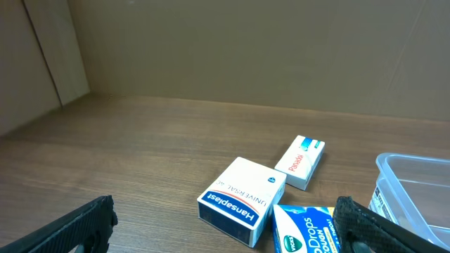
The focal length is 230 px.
Seen from the camera, the container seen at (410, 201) lies at a depth of 19.1 cm.
The left/right displacement of the container relative to the tool tip is 15.7 cm to the right.
